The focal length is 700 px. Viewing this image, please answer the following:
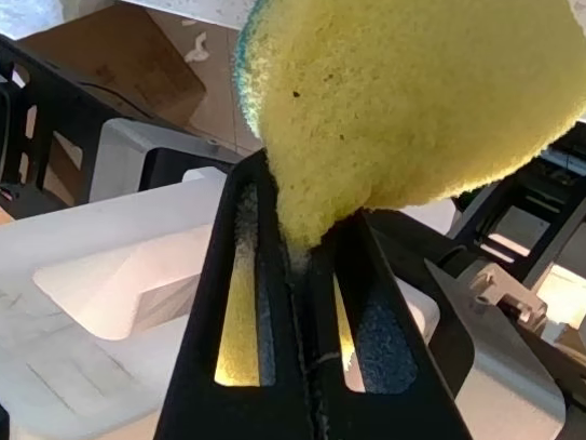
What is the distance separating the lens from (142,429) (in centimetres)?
25.6

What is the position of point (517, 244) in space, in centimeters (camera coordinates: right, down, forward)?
(29.7, 3.3, 97.1)

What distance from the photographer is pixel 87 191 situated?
0.547 metres

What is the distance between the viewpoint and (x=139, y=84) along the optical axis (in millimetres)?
1701

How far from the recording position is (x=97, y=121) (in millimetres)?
536

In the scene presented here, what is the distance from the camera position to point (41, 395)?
0.246 meters

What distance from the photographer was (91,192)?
543mm

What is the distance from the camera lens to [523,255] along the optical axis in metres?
0.887

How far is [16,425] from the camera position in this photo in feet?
0.763

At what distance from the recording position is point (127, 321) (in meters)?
0.395

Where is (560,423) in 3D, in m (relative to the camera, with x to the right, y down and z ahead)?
(0.131, 0.100, 0.360)

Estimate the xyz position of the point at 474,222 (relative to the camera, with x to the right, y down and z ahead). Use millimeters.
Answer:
(232, 2, 938)

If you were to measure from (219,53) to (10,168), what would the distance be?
47.05 inches

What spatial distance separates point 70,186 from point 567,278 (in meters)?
0.859

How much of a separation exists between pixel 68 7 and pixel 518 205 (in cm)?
132.3
